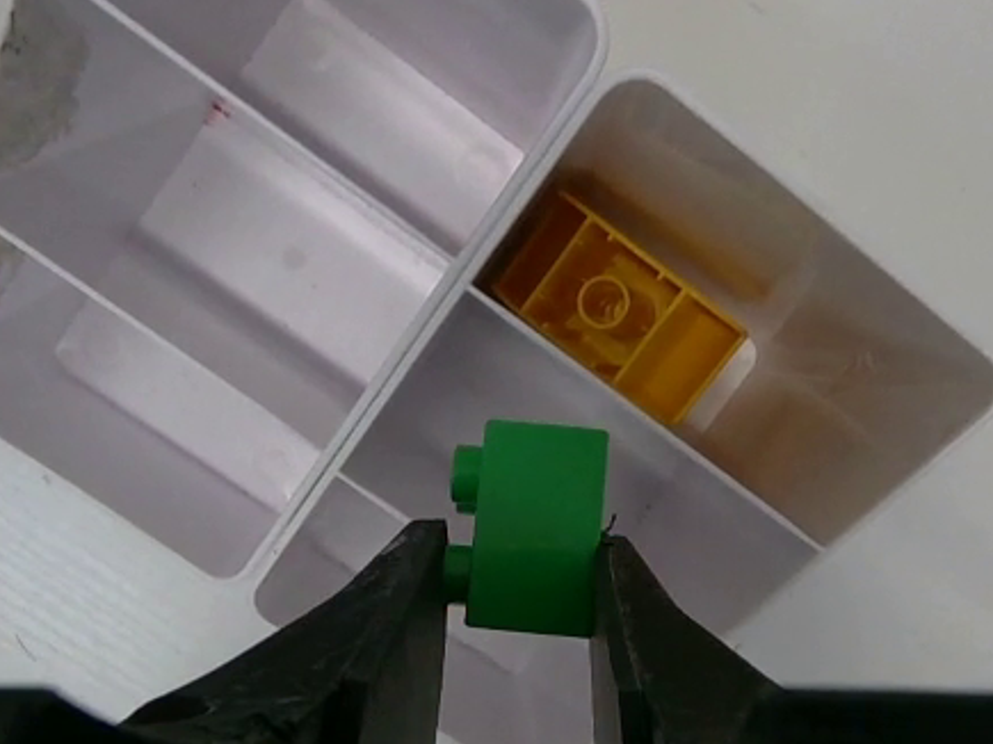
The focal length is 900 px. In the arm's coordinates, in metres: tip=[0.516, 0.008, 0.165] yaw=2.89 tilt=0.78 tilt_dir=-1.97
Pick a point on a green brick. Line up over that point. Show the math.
Green brick: at (537, 523)
Going straight down, the gripper lands at: (518, 551)
Error right in the picture ≈ 0.004 m
Error up in the picture ≈ 0.005 m
Picture right, in the arm's axes = (cos(yaw), sin(yaw)) = (cos(2.89), sin(2.89)) = (-0.969, 0.249)
Picture up, in the arm's axes = (-sin(yaw), cos(yaw)) = (-0.249, -0.969)
Move = error right * picture right + error up * picture up = 0.004 * (-0.969, 0.249) + 0.005 * (-0.249, -0.969) = (-0.005, -0.004) m
Goal = tip + move = (0.516, 0.008) + (-0.005, -0.004) = (0.511, 0.004) m
Length of the move = sqrt((-0.005)^2 + (-0.004)^2) = 0.006 m
Lined up before the move (within 0.02 m)? 0.006 < 0.02, so yes
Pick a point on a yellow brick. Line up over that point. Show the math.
Yellow brick: at (624, 316)
Going straight down, the gripper lands at: (518, 551)
Error right in the picture ≈ 0.035 m
Error up in the picture ≈ 0.042 m
Picture right, in the arm's axes = (cos(yaw), sin(yaw)) = (cos(2.89), sin(2.89)) = (-0.969, 0.249)
Picture up, in the arm's axes = (-sin(yaw), cos(yaw)) = (-0.249, -0.969)
Move = error right * picture right + error up * picture up = 0.035 * (-0.969, 0.249) + 0.042 * (-0.249, -0.969) = (-0.044, -0.032) m
Goal = tip + move = (0.516, 0.008) + (-0.044, -0.032) = (0.472, -0.024) m
Length of the move = sqrt((-0.044)^2 + (-0.032)^2) = 0.054 m
Lined up before the move (within 0.02 m)? 0.054 >= 0.02, so no
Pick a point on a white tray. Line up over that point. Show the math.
White tray: at (590, 21)
Going straight down, the gripper lands at: (518, 551)
Error right in the picture ≈ 0.013 m
Error up in the picture ≈ 0.088 m
Picture right, in the arm's axes = (cos(yaw), sin(yaw)) = (cos(2.89), sin(2.89)) = (-0.969, 0.249)
Picture up, in the arm's axes = (-sin(yaw), cos(yaw)) = (-0.249, -0.969)
Move = error right * picture right + error up * picture up = 0.013 * (-0.969, 0.249) + 0.088 * (-0.249, -0.969) = (-0.035, -0.082) m
Goal = tip + move = (0.516, 0.008) + (-0.035, -0.082) = (0.481, -0.074) m
Length of the move = sqrt((-0.035)^2 + (-0.082)^2) = 0.089 m
Lined up before the move (within 0.02 m)? 0.089 >= 0.02, so no
